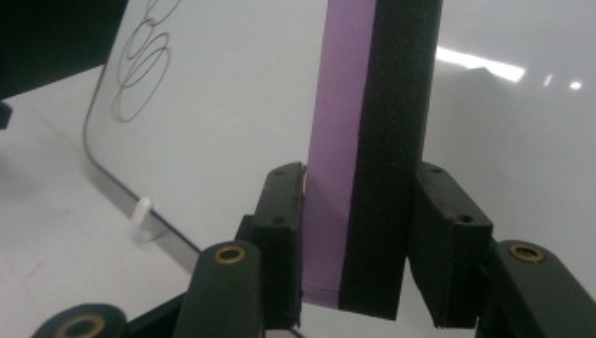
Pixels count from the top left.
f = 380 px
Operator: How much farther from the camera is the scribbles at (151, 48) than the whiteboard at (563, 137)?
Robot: 15.6 cm
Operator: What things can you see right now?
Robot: I can see my black gripper jaws, a purple and black block that looks like an eraser, and a glossy white board with dark scribbles on it.
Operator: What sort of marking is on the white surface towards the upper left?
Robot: It has a thin, dark, looping scribble drawn on it.
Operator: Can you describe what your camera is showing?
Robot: My gripper's dark jaws are on either side of a purple and black eraser-like block, above a shiny white board with a looping scribble near its left edge.
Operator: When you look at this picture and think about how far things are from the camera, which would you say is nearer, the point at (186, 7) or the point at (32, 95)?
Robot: the point at (186, 7)
